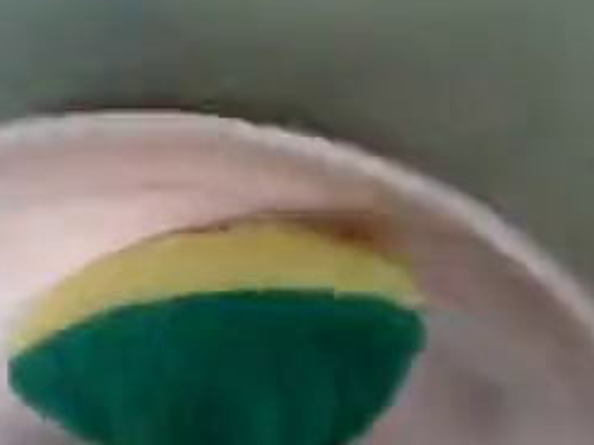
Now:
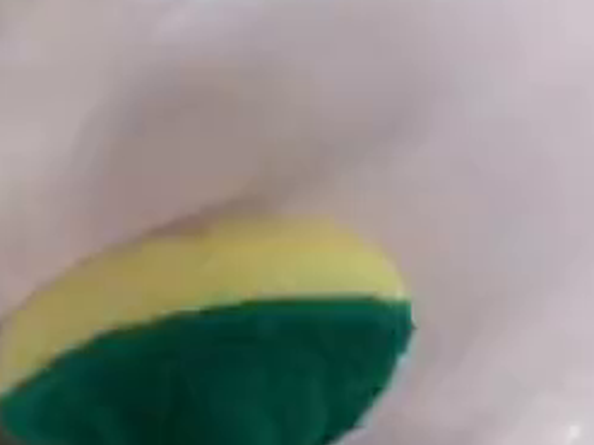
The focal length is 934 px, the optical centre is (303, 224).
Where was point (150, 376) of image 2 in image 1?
moved
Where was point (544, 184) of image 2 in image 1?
out of view
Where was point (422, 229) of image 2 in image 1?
out of view
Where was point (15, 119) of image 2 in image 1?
out of view
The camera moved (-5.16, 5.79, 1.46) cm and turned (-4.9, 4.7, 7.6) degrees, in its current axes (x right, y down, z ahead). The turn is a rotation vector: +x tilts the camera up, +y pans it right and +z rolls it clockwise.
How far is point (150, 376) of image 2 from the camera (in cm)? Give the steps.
In image 1: it moved, so can't triangulate
Depth by eye ≈ 14.2 cm
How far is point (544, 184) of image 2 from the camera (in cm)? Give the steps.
In image 1: out of view, so can't triangulate
Depth by eye ≈ 16.8 cm
